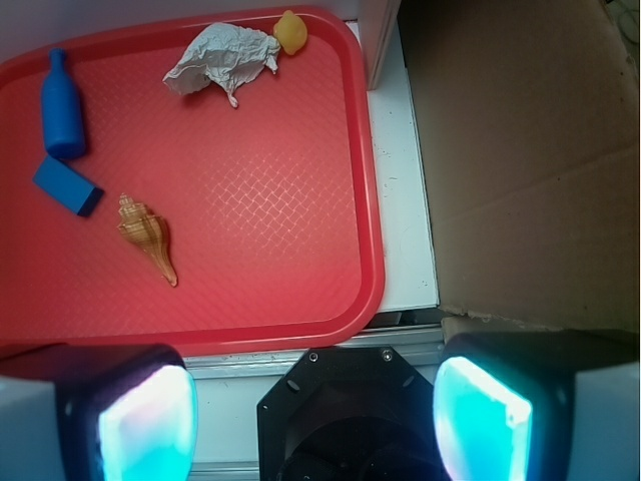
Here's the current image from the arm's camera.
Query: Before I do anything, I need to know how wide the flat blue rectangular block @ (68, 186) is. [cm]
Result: about 3.2 centimeters
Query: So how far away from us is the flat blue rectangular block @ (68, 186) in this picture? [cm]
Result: about 28.5 centimeters
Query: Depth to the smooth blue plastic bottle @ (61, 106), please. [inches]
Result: about 11.2 inches
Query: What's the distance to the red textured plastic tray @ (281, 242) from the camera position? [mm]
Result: about 292 millimeters
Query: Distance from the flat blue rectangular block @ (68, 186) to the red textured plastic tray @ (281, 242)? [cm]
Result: about 19.9 centimeters
